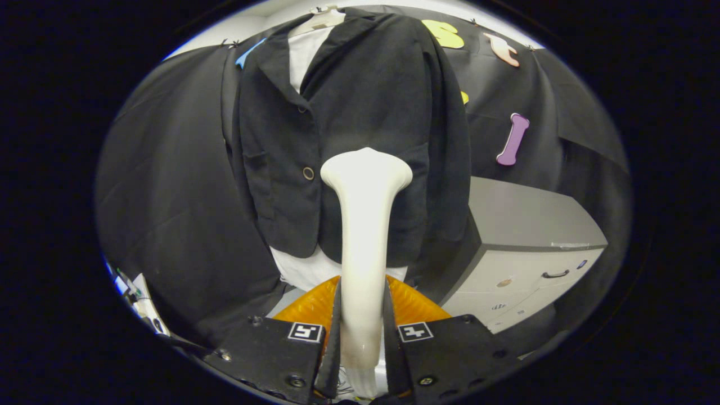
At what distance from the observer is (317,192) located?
29.3 centimetres

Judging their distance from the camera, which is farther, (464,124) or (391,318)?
(464,124)

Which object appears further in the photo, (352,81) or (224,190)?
(224,190)

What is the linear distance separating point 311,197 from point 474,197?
32.9cm

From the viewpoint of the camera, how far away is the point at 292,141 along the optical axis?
26.9 cm

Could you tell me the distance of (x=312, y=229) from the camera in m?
0.323

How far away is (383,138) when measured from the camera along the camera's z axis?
0.789ft

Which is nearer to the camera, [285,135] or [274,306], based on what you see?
[285,135]

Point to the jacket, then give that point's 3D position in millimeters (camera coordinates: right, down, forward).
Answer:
(349, 140), at (-24, -109, 250)

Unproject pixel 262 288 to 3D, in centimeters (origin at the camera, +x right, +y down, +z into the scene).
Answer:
(-81.6, 75.9, 112.8)

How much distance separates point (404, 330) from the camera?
62mm

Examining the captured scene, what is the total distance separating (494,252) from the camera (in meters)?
0.226

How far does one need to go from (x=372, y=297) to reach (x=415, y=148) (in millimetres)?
225

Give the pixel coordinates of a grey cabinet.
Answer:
(529,247)

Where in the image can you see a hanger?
[320, 17]

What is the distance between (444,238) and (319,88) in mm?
379

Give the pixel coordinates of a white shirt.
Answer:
[304,56]

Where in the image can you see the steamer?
(364, 225)

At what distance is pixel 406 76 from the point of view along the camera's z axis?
19.7 centimetres

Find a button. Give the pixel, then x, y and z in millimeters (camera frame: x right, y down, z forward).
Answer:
[308,172], at (-92, -62, 281)

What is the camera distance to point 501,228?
23.4 cm

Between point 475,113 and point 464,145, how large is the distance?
510mm

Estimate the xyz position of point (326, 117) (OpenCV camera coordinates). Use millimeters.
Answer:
(-59, -154, 241)
